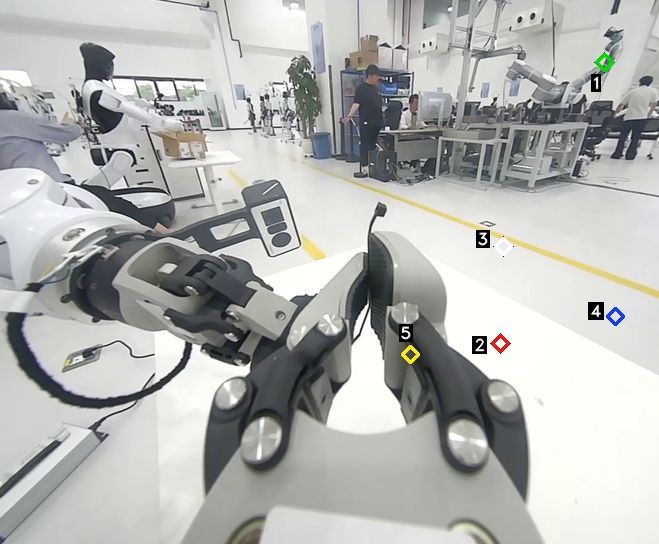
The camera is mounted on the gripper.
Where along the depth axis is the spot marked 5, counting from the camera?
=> about 8 cm
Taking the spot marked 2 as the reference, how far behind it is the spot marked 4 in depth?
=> about 87 cm
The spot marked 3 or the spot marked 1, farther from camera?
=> the spot marked 1
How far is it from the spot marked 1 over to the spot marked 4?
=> about 363 cm
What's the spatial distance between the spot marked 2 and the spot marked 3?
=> about 198 cm
